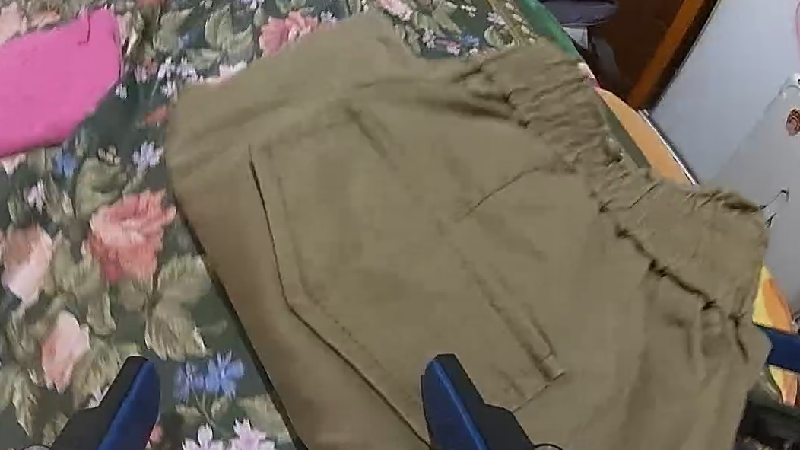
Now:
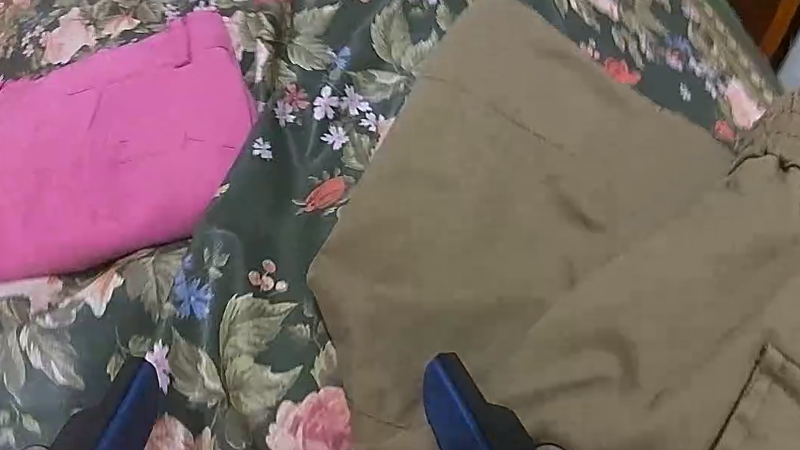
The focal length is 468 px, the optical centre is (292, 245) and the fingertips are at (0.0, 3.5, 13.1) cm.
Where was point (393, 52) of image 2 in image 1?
[218, 39]
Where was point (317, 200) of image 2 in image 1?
[149, 120]
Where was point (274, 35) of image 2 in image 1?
[144, 26]
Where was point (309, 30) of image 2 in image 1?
[170, 25]
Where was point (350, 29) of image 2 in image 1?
[193, 24]
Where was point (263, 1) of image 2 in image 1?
[142, 5]
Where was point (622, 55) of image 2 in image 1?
[401, 42]
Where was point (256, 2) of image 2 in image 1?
[138, 6]
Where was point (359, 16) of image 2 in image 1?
[202, 16]
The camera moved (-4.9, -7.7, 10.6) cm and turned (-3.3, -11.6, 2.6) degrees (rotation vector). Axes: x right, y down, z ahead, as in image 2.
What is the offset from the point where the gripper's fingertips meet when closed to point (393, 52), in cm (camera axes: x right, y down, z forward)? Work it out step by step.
In image 1: (218, 39)
Lens distortion: too large to triangulate
Depth by eye ≈ 21.9 cm
Right of the camera ≈ 5.1 cm
Down from the camera ≈ -9.7 cm
Offset = (right, down, depth) − fingertips = (5.1, -9.7, 21.9) − (0.0, 3.5, 13.1) = (5.1, -13.2, 8.8) cm
If I closed now, would that point be between the fingertips? no
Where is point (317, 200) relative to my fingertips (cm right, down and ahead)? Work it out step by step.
In image 1: (149, 120)
Lens distortion: too large to triangulate
Depth by eye ≈ 19.0 cm
Right of the camera = (x − centre x) × depth / focal length = (317 − 292) × 19.0 / 468 = 1.0 cm
Down from the camera = (y − centre y) × depth / focal length = (200 − 245) × 19.0 / 468 = -1.8 cm
Offset = (right, down, depth) − fingertips = (1.0, -1.8, 19.0) − (0.0, 3.5, 13.1) = (1.0, -5.3, 5.9) cm
If I closed now, would that point be between the fingertips? no
